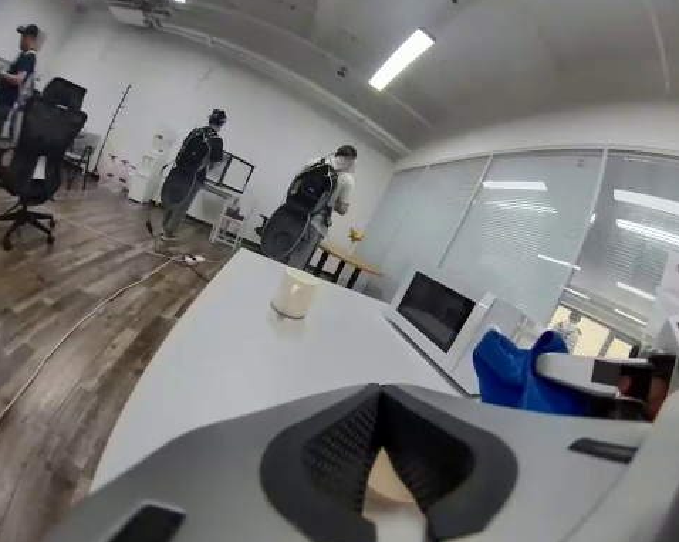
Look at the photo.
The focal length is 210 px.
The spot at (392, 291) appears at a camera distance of 234cm.
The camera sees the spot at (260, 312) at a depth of 43cm.
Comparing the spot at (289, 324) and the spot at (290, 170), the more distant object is the spot at (290, 170).
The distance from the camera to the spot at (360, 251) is 357cm.
